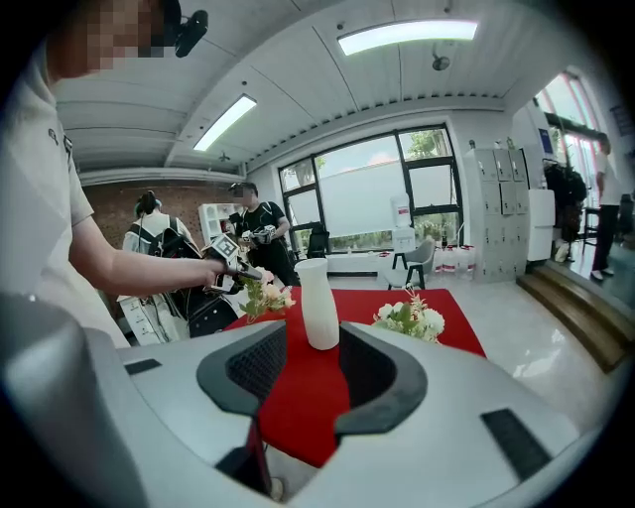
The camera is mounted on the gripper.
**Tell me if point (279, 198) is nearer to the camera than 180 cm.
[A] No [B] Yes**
A

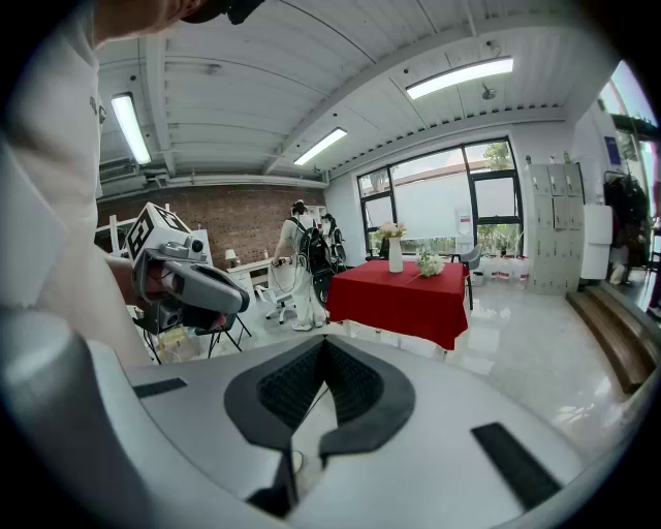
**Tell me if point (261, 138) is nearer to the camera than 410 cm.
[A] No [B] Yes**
B

